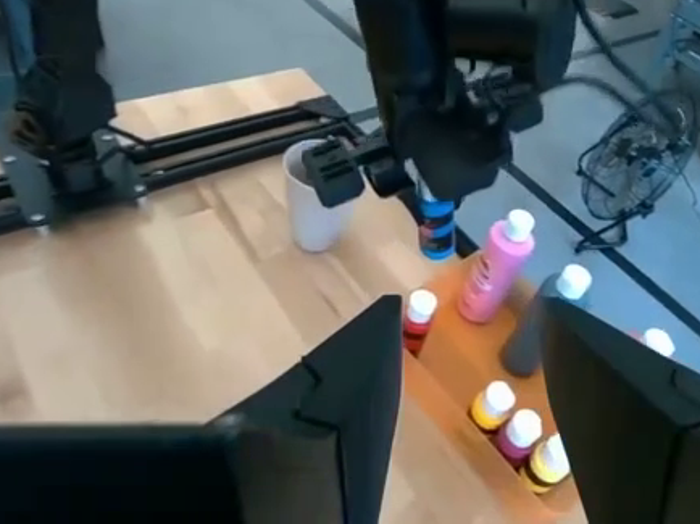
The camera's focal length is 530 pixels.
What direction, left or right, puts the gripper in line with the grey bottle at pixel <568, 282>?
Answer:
Right
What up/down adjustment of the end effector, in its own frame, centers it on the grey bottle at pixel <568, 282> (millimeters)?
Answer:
Down: 169 millimeters
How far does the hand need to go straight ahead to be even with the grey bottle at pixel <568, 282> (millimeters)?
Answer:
358 millimeters
